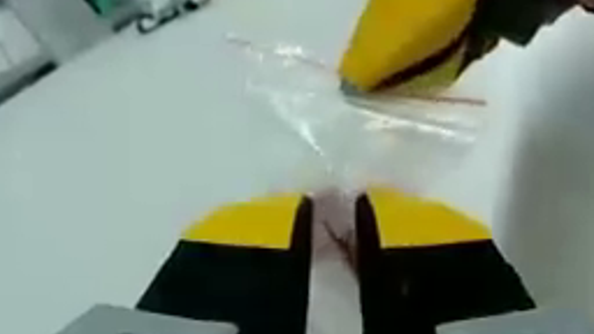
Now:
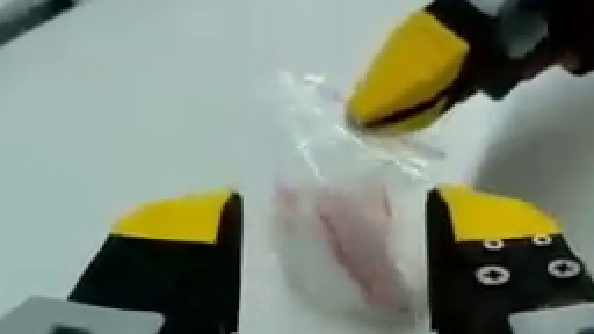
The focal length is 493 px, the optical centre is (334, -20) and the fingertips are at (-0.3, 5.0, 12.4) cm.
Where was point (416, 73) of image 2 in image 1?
[423, 12]
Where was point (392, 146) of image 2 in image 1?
[412, 109]
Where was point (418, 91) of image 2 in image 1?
[432, 35]
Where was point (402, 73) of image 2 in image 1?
[404, 16]
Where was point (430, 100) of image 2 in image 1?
[450, 45]
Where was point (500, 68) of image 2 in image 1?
out of view
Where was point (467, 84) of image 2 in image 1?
[486, 24]
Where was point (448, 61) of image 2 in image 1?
out of view
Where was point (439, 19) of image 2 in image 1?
out of view
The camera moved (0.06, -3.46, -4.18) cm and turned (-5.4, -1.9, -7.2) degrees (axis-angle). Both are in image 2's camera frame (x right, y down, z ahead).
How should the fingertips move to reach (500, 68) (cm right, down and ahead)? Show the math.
In image 1: out of view, so can't triangulate
Depth ~ 18.2 cm
Right of the camera ~ 6.4 cm
Down from the camera ~ 3.4 cm
From the fingertips = (right, down, depth) - fingertips = (6.4, 3.4, 18.2) - (-0.3, 5.0, 12.4) = (6.7, -1.6, 5.8) cm
Would the fingertips close on that exact spot? no
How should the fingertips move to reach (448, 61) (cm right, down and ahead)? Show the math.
In image 1: out of view, so can't triangulate
Depth ~ 15.9 cm
Right of the camera ~ 3.8 cm
Down from the camera ~ 2.7 cm
From the fingertips = (right, down, depth) - fingertips = (3.8, 2.7, 15.9) - (-0.3, 5.0, 12.4) = (4.1, -2.3, 3.5) cm
Would the fingertips close on that exact spot? no
